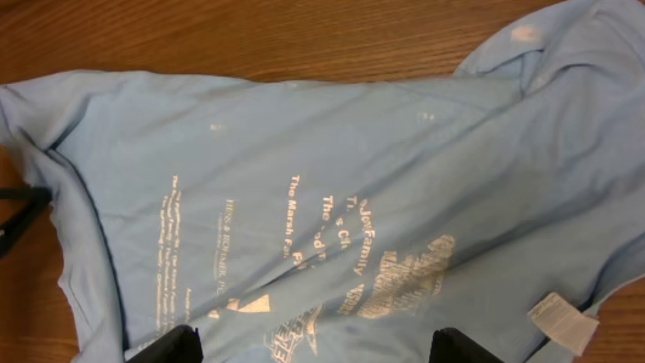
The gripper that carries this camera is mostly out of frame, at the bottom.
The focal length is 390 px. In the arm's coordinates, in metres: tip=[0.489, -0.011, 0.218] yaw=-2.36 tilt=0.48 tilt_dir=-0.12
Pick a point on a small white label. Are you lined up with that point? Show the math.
Small white label: pixel (569, 327)
Where the gripper would land: (402, 232)
Offset right in the image: about 0.115 m
Offset up in the image: about -0.061 m
Image right, in the arm's axes = (cos(yaw), sin(yaw)) = (cos(-2.36), sin(-2.36)) = (-0.710, -0.704)
Image up, in the arm's axes = (-sin(yaw), cos(yaw)) = (0.704, -0.710)
Move = offset right * image right + offset up * image up = 0.115 * (-0.710, -0.704) + (-0.061) * (0.704, -0.710) = (-0.125, -0.038) m
Goal = tip + move = (0.489, -0.011) + (-0.125, -0.038) = (0.364, -0.049) m
Distance to move = sqrt((-0.125)^2 + (-0.038)^2) = 0.131 m
Lined up (within 0.02 m)? 0.131 >= 0.02, so no
